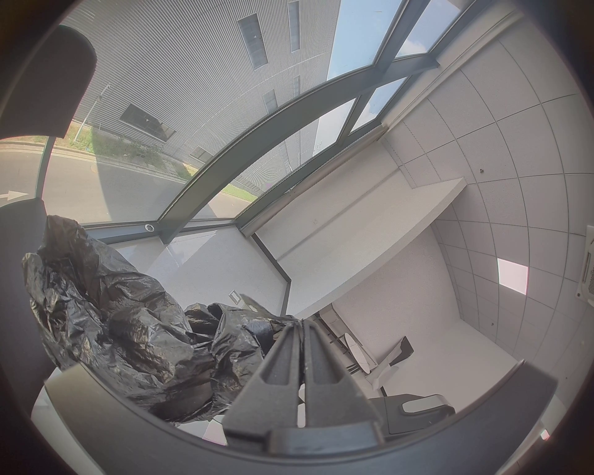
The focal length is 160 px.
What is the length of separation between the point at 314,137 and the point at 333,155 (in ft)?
2.53

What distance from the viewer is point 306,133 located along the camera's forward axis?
4.597 ft

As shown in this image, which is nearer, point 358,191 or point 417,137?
point 417,137

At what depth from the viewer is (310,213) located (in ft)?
8.94

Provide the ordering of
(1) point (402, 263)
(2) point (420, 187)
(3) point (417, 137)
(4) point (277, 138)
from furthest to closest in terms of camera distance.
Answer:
(1) point (402, 263) → (2) point (420, 187) → (3) point (417, 137) → (4) point (277, 138)

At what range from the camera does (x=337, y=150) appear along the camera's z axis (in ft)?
7.44

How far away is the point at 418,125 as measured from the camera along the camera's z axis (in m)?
1.56

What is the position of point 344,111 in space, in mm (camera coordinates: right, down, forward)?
(489, -1295, 1335)

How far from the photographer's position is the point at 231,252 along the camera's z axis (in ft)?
5.95

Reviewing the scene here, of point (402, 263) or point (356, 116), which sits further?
point (402, 263)

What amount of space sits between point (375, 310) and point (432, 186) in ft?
8.17

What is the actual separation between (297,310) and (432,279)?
317.3cm

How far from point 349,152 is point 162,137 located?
234.1 centimetres

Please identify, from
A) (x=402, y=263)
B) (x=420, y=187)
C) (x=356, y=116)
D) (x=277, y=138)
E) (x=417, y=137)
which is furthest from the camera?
(x=402, y=263)

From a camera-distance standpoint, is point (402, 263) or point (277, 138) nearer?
point (277, 138)

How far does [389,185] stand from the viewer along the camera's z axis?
2593mm

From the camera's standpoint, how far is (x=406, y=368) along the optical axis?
300.5cm

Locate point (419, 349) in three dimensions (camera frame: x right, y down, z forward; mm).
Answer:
(3201, 2897, 2973)

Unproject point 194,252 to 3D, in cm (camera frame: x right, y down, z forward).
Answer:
(-87.7, 12.7, 123.7)

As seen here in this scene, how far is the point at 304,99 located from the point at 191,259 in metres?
1.43

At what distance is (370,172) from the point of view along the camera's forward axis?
259.6 centimetres

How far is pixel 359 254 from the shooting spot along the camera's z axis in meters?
1.89

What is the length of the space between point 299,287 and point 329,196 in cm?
157.8
